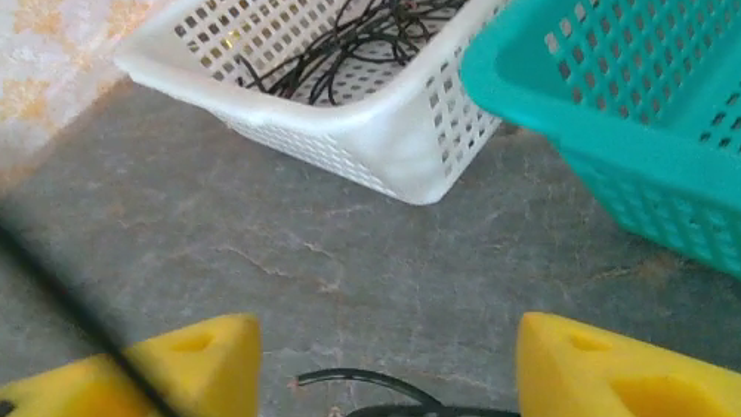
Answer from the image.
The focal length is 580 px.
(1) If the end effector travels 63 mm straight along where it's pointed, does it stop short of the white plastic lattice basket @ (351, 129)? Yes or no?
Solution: yes
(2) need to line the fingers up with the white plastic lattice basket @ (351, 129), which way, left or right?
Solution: left
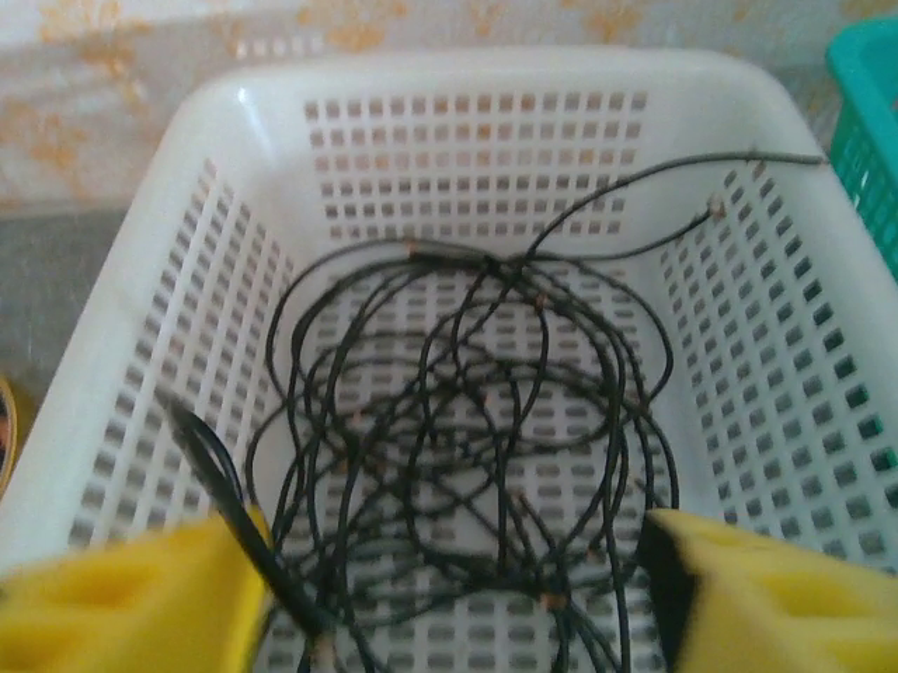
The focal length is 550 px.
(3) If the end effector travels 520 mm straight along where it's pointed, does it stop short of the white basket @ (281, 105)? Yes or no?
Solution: no
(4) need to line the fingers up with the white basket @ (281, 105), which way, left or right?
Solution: left
